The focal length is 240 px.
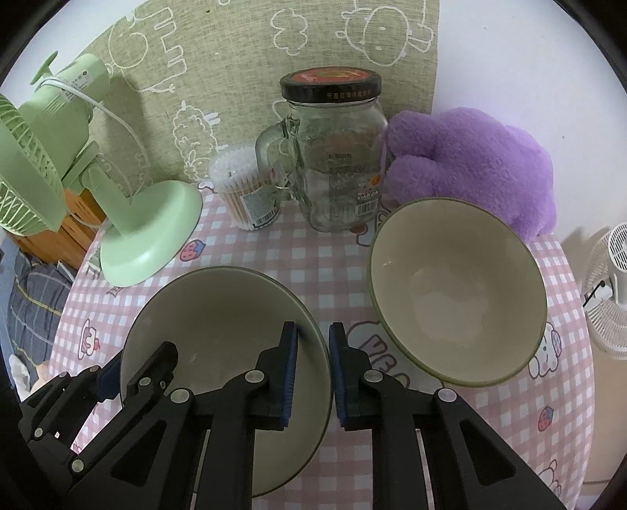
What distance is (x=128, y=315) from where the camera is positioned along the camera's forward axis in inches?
7.90

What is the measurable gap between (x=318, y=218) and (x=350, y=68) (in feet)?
0.451

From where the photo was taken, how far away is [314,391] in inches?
4.00

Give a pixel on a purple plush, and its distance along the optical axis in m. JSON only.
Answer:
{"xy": [478, 164], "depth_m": 0.164}

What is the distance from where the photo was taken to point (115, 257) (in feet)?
0.736

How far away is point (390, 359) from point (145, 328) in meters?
0.169

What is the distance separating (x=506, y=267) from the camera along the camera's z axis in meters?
0.129

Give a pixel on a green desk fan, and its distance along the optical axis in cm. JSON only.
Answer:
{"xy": [145, 235], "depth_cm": 23.2}

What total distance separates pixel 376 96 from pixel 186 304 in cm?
18.3

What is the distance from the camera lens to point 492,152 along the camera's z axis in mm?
153

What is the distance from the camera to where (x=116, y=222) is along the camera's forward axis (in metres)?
0.222

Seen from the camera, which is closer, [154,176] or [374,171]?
[374,171]

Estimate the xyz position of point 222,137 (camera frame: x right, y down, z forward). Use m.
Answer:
(-0.110, -0.163, 0.254)

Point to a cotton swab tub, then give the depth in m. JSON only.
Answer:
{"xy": [246, 196], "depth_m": 0.202}

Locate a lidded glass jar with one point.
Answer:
(336, 164)

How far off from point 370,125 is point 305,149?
50mm

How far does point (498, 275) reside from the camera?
0.135 m

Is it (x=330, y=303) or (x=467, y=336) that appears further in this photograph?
(x=330, y=303)

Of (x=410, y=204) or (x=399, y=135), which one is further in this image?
(x=399, y=135)

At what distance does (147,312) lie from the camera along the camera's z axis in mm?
124

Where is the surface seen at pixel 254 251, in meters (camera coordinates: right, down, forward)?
(-0.054, -0.017, 0.226)
